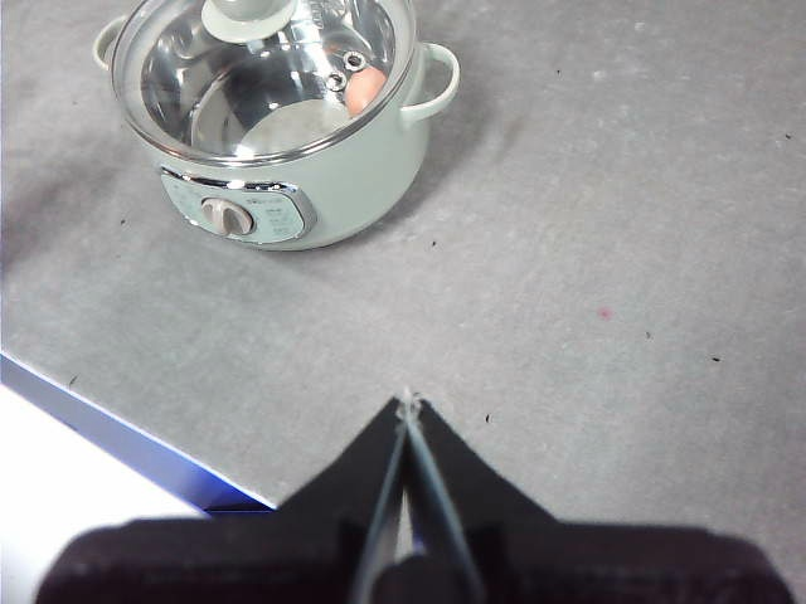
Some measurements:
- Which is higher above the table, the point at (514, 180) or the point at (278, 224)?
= point at (278, 224)
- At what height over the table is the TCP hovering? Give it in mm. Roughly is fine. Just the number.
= 309
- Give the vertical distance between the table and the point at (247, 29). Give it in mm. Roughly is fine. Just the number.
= 164
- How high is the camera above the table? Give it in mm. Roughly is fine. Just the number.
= 441
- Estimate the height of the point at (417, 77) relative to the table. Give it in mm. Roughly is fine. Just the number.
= 119
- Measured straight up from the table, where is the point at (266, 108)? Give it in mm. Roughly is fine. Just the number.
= 29
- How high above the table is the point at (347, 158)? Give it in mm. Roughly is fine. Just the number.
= 113
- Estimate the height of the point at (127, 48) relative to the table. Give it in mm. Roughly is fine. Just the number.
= 132
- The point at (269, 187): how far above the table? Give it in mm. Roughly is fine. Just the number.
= 112
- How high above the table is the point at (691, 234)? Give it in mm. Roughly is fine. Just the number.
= 0
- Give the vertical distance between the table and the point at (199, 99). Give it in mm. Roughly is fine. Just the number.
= 66
